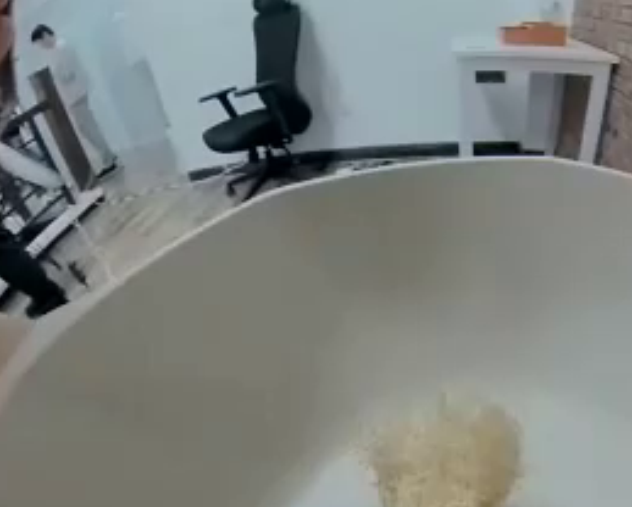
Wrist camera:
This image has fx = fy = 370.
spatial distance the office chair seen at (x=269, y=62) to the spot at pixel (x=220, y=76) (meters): 0.52
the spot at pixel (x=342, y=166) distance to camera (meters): 2.56
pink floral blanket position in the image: not in frame
